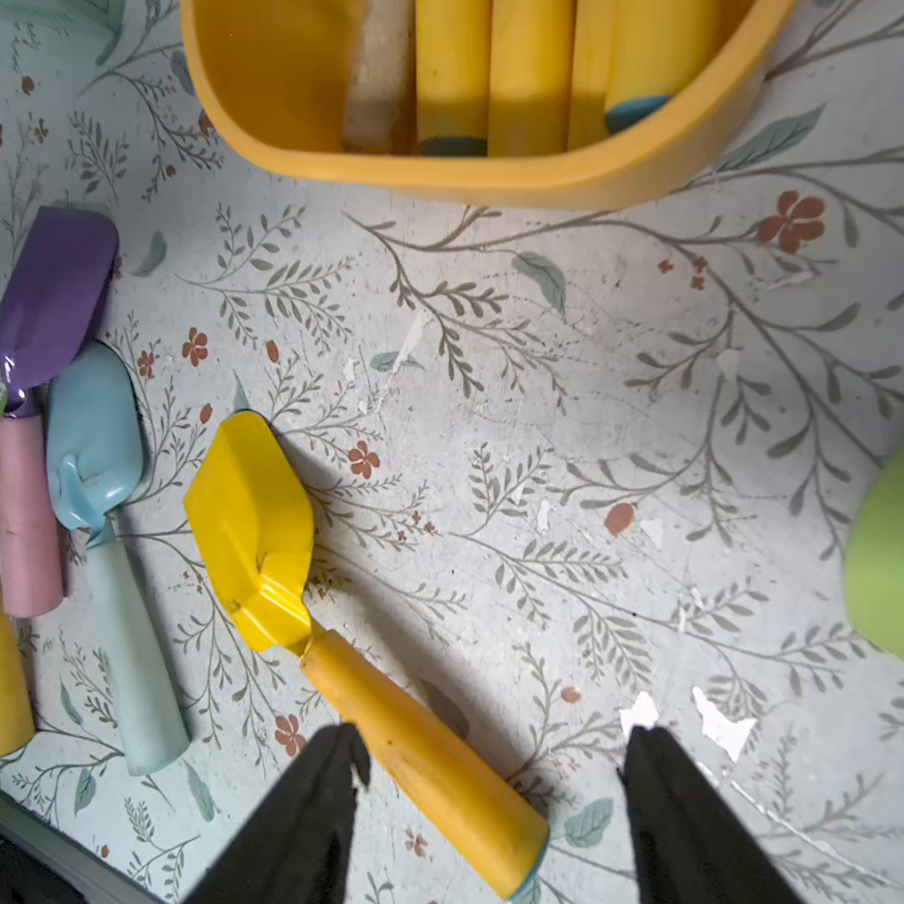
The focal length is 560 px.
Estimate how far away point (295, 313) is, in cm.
23.8
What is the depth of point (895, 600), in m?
0.15
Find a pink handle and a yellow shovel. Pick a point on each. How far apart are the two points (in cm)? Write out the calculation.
Pink handle: pixel (30, 545), depth ≈ 29.4 cm
Yellow shovel: pixel (247, 500), depth ≈ 21.7 cm
Difference in the image plane ≈ 15.1 cm
Depth difference = 29.4 − 21.7 = 7.7 cm
Distance = √(difference in the image plane² + depth difference²) = √(15.1² + 7.7²) = 16.9 cm
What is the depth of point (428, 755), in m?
0.19
